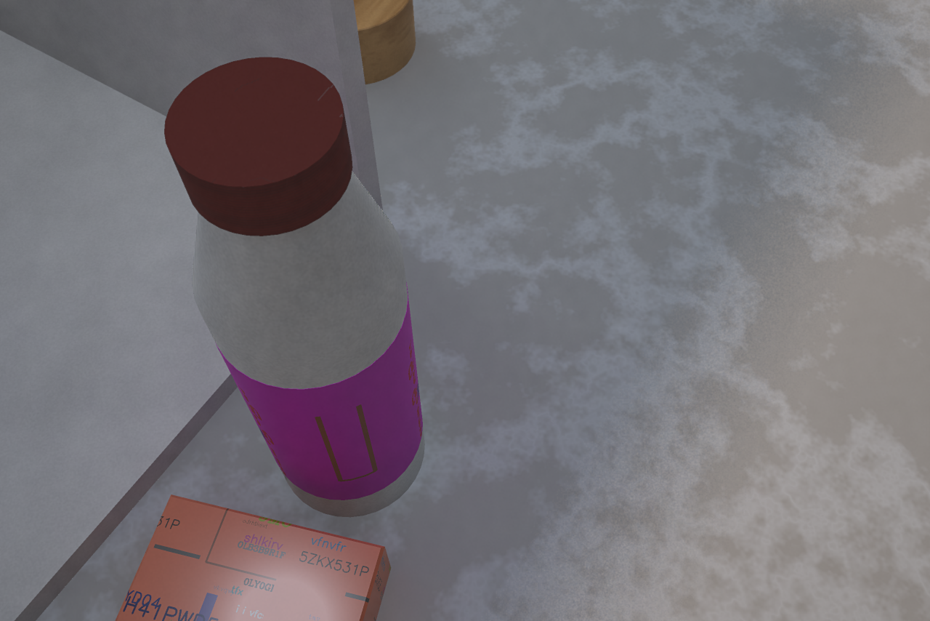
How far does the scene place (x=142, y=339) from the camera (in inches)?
10.71

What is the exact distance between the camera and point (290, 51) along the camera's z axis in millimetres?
247

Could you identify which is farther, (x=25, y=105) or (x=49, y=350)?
(x=25, y=105)

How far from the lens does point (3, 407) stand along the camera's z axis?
0.260 m

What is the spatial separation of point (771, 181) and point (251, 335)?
22.5 centimetres

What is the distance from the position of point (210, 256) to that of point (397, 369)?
0.180 ft

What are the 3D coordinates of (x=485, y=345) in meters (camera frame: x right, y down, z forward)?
(0.007, 0.011, 0.281)

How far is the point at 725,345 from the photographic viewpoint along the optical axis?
28.0cm

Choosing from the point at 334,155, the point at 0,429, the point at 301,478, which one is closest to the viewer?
the point at 334,155

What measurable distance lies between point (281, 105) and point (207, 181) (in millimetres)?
19

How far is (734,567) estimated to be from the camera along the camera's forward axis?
24.2 centimetres

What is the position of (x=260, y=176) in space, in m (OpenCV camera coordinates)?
(-0.033, -0.022, 0.136)

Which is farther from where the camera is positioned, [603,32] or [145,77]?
[603,32]

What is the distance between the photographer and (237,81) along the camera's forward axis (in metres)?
0.147

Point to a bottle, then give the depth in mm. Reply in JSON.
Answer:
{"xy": [301, 281], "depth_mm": 156}

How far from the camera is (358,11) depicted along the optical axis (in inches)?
12.91

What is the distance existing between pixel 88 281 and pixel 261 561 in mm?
123

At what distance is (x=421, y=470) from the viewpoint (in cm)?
25.8
